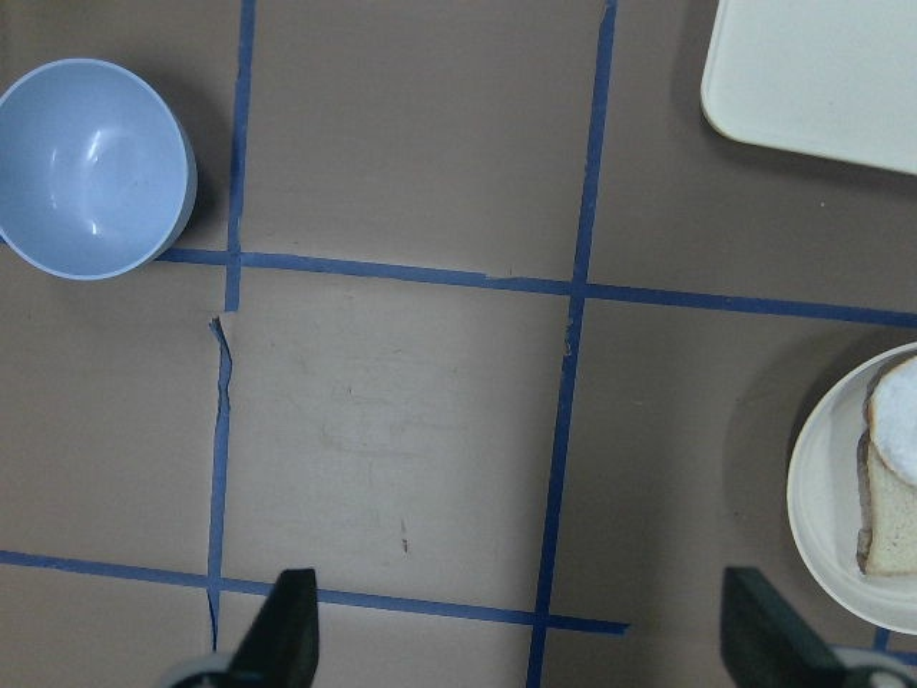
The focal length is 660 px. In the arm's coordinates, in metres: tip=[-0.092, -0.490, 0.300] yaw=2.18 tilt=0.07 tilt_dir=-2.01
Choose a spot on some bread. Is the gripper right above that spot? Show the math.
Bread: pixel (886, 452)
Going straight down, the gripper lands at: (500, 406)
Gap right in the image ≈ 0.250 m
Gap up in the image ≈ -0.030 m
Image right, in the arm's axes = (cos(yaw), sin(yaw)) = (cos(2.18), sin(2.18)) = (-0.572, 0.820)
Image up, in the arm's axes = (-sin(yaw), cos(yaw)) = (-0.820, -0.572)
Move = gap right × image right + gap up × image up = 0.250 × (-0.572, 0.820) + (-0.030) × (-0.820, -0.572) = (-0.118, 0.222) m
Goal = tip + move = (-0.092, -0.490) + (-0.118, 0.222) = (-0.210, -0.268) m
Length of the move = √((-0.118)² + 0.222²) = 0.251 m
Lined up (within 0.02 m)? 0.251 ≥ 0.02, so no
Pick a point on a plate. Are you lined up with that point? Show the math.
Plate: pixel (823, 488)
Going straight down, the gripper lands at: (500, 406)
Gap right in the image ≈ 0.220 m
Gap up in the image ≈ -0.059 m
Image right, in the arm's axes = (cos(yaw), sin(yaw)) = (cos(2.18), sin(2.18)) = (-0.572, 0.820)
Image up, in the arm's axes = (-sin(yaw), cos(yaw)) = (-0.820, -0.572)
Move = gap right × image right + gap up × image up = 0.220 × (-0.572, 0.820) + (-0.059) × (-0.820, -0.572) = (-0.077, 0.214) m
Goal = tip + move = (-0.092, -0.490) + (-0.077, 0.214) = (-0.169, -0.276) m
Length of the move = √((-0.077)² + 0.214²) = 0.227 m
Lined up (within 0.02 m)? 0.227 ≥ 0.02, so no
